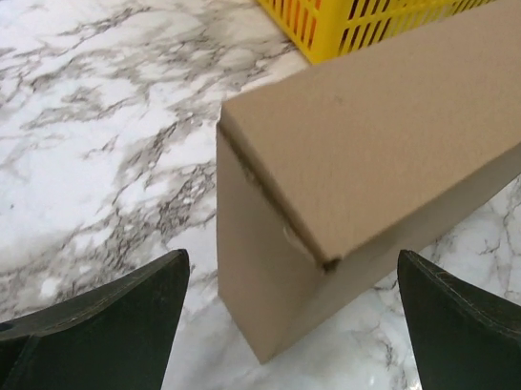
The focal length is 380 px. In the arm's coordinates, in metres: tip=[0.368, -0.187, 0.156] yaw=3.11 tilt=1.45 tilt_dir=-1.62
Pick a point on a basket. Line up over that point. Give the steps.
Basket: at (334, 17)
Spot straight below the gripper: (291, 259)
Gap right in the picture ≈ 0.040 m
Gap up in the picture ≈ 0.272 m
Picture right, in the arm's axes = (cos(yaw), sin(yaw)) = (cos(3.11), sin(3.11)) = (-1.000, 0.032)
Picture up, in the arm's axes = (-sin(yaw), cos(yaw)) = (-0.032, -1.000)
Move = gap right × picture right + gap up × picture up = 0.040 × (-1.000, 0.032) + 0.272 × (-0.032, -1.000) = (-0.049, -0.271) m
Target = tip + move = (0.368, -0.187) + (-0.049, -0.271) = (0.319, -0.458) m
Distance to move = √((-0.049)² + (-0.271)²) = 0.275 m
Lined up before the move (within 0.02 m)? 0.275 ≥ 0.02, so no
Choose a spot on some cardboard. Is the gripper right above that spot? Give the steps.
Cardboard: at (353, 160)
Spot straight below the gripper: (291, 259)
Gap right in the picture ≈ 0.013 m
Gap up in the picture ≈ 0.011 m
Picture right, in the arm's axes = (cos(yaw), sin(yaw)) = (cos(3.11), sin(3.11)) = (-1.000, 0.032)
Picture up, in the arm's axes = (-sin(yaw), cos(yaw)) = (-0.032, -1.000)
Move = gap right × picture right + gap up × picture up = 0.013 × (-1.000, 0.032) + 0.011 × (-0.032, -1.000) = (-0.013, -0.011) m
Target = tip + move = (0.368, -0.187) + (-0.013, -0.011) = (0.355, -0.198) m
Distance to move = √((-0.013)² + (-0.011)²) = 0.017 m
Lined up (within 0.02 m)? 0.017 < 0.02, so yes
